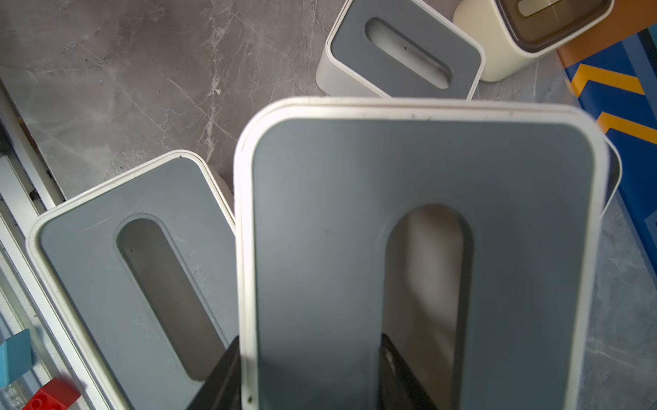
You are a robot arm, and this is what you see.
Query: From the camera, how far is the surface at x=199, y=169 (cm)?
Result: 17.8 cm
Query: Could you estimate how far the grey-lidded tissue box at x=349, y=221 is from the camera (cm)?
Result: 7.9 cm
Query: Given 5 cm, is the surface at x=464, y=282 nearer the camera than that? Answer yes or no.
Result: no
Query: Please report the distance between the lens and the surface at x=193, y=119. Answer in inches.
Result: 11.4 in
